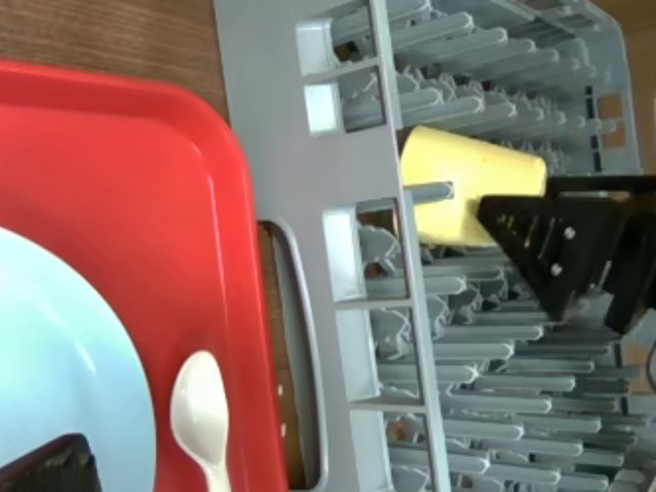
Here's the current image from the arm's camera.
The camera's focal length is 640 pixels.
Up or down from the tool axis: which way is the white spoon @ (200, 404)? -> In the end effector's frame, pointing straight at the white spoon @ (200, 404) requires the gripper to move down.
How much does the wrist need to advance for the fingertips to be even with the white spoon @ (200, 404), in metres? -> To be level with the white spoon @ (200, 404), the gripper must still advance 0.166 m.
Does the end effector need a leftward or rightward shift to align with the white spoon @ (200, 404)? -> The white spoon @ (200, 404) is positioned to the gripper's left.
